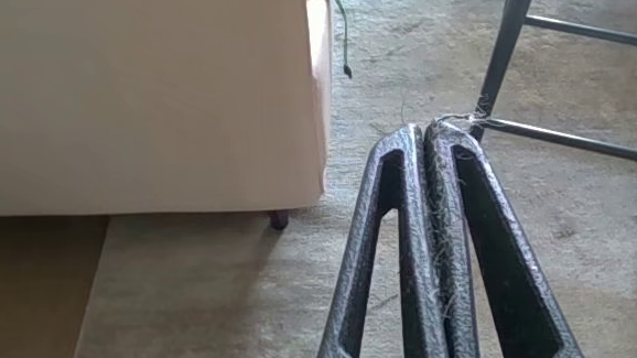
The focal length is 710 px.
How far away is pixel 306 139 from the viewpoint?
3.646 ft

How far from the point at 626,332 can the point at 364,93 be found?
2.483 feet

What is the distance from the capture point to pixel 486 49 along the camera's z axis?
1.668 meters

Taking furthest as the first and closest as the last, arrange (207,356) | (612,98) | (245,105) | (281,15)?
1. (612,98)
2. (207,356)
3. (245,105)
4. (281,15)

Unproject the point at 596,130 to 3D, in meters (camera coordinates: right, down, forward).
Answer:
(0.602, -0.104, 1.492)

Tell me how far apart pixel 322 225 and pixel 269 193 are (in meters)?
0.209

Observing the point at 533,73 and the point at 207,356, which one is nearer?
the point at 207,356

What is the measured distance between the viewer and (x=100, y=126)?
3.569 feet

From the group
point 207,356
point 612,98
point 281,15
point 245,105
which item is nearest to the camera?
point 281,15

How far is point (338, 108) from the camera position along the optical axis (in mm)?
1580

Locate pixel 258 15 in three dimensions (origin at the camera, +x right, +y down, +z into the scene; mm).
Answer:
(-77, -210, 918)

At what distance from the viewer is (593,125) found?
4.927ft

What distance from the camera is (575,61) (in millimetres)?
1630

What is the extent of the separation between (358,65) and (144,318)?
0.758 m

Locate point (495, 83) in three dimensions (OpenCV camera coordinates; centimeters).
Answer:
(32.9, -17.7, 129.6)

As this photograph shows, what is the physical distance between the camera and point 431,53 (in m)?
1.675

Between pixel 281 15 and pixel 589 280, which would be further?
pixel 589 280

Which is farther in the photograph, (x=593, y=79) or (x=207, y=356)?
(x=593, y=79)

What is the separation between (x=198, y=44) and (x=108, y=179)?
34.7cm

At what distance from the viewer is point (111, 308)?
1.311m

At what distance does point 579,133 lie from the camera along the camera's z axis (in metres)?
1.491

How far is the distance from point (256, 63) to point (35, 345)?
0.684m

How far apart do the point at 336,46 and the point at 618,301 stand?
2.879 ft
